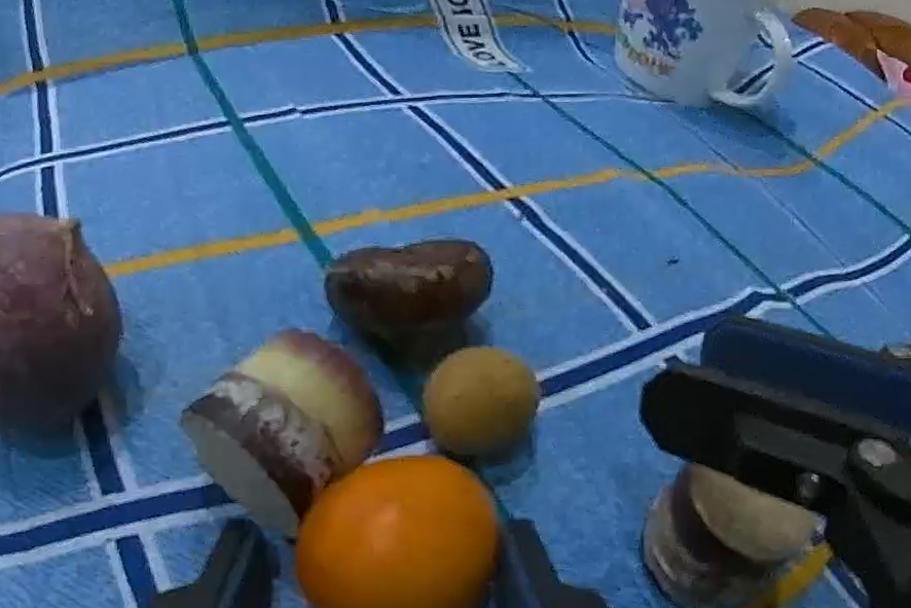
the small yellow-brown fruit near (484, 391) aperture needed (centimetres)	2.6
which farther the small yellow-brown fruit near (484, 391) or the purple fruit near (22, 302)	small yellow-brown fruit
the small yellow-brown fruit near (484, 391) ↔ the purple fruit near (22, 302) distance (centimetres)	9.9
